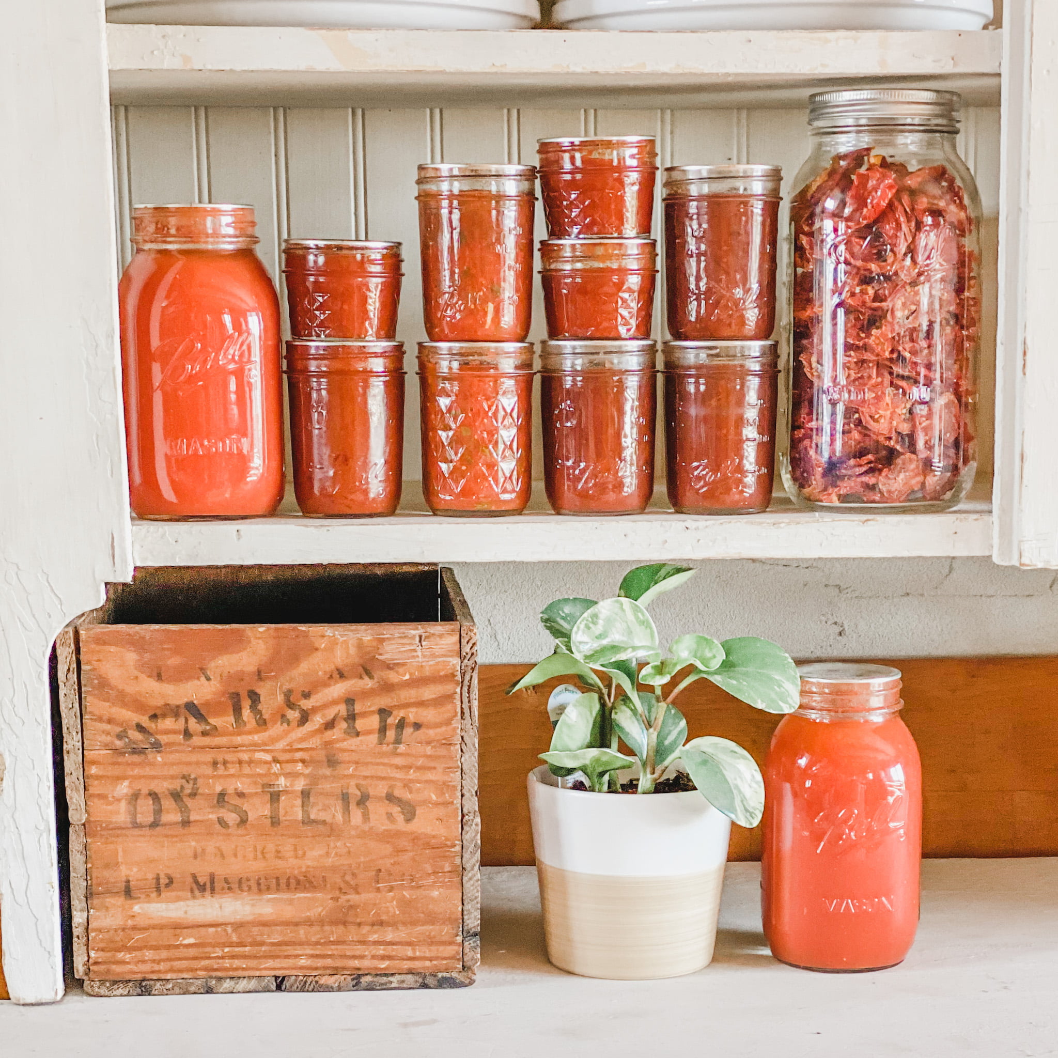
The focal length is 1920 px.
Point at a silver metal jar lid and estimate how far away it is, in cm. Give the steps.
Position in the image: (886, 109)
Edges: (808, 109), (961, 108)
Size in the image = sqrt((961 - 808)**2 + (109 - 108)**2) = 153 px
Physical size ~ 8.5 cm
Distance from the camera = focal length * physical size / size in the image = 1920 * 8.5 / 153 = 106.7 cm
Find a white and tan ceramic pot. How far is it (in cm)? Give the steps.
Position in the image: (626, 879)
Edges: (529, 774), (707, 964)
Size in the image = sqrt((707 - 529)**2 + (964 - 774)**2) = 260 px
Physical size ~ 14.4 cm
Distance from the camera = focal length * physical size / size in the image = 1920 * 14.4 / 260 = 106.3 cm
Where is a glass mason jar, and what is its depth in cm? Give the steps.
Position in the image: (885, 305)
Edges: (882, 508), (888, 89)
Size in the image = sqrt((888 - 882)**2 + (508 - 89)**2) = 419 px
Physical size ~ 23.5 cm
Distance from the camera = focal length * physical size / size in the image = 1920 * 23.5 / 419 = 107.7 cm
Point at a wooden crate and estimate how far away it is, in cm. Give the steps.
Position in the image: (273, 782)
Edges: (226, 992), (321, 566)
Size in the image = sqrt((321 - 226)**2 + (992 - 566)**2) = 436 px
Physical size ~ 23.8 cm
Distance from the camera = focal length * physical size / size in the image = 1920 * 23.8 / 436 = 104.8 cm
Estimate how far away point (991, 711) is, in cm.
128.9
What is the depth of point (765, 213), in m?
1.072
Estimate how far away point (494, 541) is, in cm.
104.5
